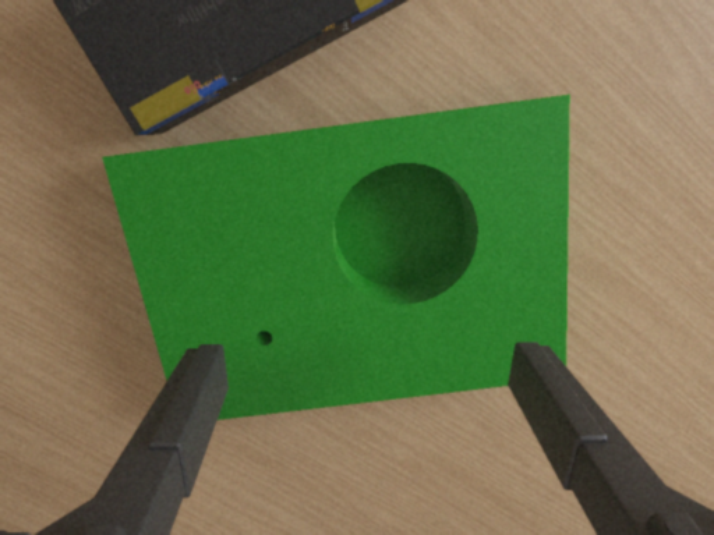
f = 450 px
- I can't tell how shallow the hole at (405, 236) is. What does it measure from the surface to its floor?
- 0.7 inches
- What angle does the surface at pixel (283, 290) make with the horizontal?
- 0°
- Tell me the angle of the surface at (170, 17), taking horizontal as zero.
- 0°
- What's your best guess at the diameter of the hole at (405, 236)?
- 1.9 inches
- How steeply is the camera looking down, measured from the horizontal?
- 73°
